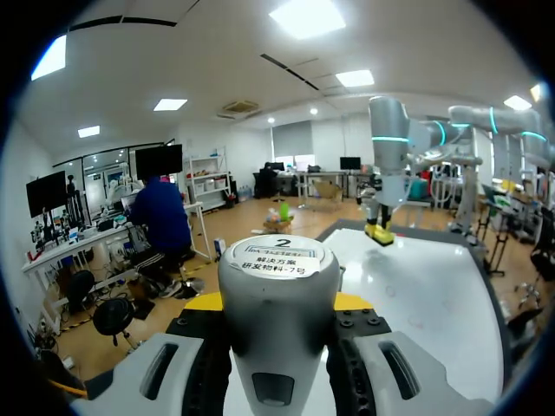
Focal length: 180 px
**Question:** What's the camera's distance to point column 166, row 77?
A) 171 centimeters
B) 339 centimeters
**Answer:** A) 171 centimeters

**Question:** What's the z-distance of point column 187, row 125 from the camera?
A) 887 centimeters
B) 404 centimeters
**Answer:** B) 404 centimeters

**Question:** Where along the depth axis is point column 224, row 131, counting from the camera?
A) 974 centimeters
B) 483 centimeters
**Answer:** B) 483 centimeters

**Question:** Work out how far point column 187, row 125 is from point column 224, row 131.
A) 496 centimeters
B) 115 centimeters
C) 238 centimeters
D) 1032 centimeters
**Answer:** B) 115 centimeters

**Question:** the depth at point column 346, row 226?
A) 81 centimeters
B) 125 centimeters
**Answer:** A) 81 centimeters

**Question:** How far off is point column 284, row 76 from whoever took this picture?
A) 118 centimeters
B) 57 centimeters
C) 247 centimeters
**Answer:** C) 247 centimeters

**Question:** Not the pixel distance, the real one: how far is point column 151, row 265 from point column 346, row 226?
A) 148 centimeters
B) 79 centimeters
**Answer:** A) 148 centimeters

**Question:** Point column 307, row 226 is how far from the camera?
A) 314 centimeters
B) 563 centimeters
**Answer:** A) 314 centimeters

